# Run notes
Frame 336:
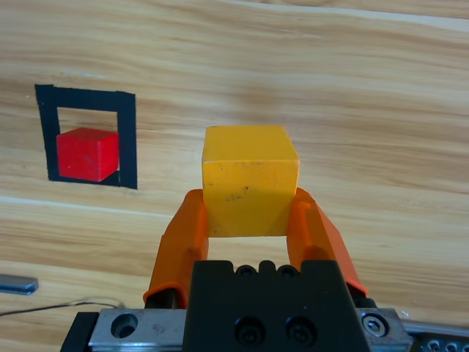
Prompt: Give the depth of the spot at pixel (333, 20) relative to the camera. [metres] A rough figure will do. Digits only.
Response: 0.25

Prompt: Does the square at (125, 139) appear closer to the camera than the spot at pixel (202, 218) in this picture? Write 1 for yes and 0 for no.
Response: 0

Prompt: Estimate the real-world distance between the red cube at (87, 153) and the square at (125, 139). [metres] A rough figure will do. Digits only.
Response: 0.04

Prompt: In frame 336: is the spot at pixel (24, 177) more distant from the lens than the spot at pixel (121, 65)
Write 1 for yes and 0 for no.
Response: 1

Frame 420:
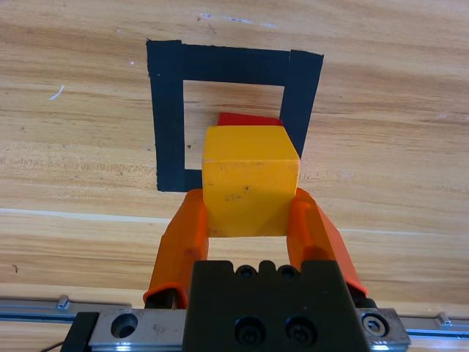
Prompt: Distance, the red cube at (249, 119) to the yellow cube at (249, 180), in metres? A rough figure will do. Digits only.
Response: 0.07

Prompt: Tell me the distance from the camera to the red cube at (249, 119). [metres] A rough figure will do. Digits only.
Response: 0.19

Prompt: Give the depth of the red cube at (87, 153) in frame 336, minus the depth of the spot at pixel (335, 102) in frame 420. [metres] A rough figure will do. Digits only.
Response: 0.08

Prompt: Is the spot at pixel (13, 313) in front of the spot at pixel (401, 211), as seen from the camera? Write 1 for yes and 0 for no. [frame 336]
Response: 0

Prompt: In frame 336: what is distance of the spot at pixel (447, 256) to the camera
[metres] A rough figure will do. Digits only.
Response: 0.32

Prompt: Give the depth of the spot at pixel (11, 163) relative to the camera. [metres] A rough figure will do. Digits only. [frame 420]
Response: 0.20

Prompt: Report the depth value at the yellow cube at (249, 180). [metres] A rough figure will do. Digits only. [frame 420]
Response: 0.12

